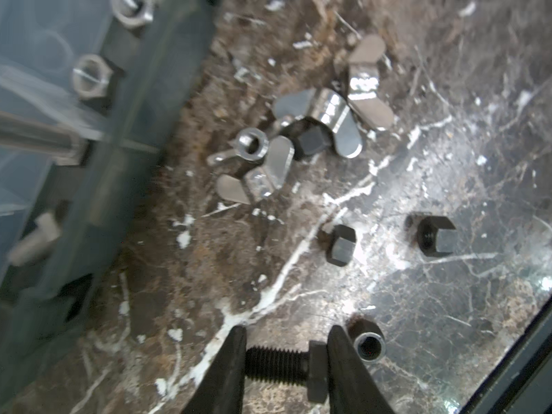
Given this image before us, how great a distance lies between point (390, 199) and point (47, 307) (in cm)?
19.4

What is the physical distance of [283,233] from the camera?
15.2 cm

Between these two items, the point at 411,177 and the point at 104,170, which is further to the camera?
the point at 411,177

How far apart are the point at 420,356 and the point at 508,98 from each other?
0.162 metres

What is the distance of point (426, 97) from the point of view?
0.448ft

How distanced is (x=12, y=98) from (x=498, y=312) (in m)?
0.292

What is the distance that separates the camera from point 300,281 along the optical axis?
0.154 meters

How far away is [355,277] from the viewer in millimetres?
151

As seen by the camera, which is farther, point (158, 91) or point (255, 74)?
point (255, 74)

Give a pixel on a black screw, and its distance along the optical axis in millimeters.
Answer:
(280, 366), 82 millimeters

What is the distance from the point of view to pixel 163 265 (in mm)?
161

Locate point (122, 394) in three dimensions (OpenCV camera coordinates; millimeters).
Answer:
(-110, 126, 172)

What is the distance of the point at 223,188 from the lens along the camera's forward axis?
5.73 inches

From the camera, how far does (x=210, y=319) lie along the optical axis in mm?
161

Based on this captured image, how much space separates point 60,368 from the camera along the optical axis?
17.4 centimetres

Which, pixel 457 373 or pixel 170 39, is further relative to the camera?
pixel 457 373

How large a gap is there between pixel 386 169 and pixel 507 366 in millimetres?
147

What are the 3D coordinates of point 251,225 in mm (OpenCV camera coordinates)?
(-16, 11, 153)
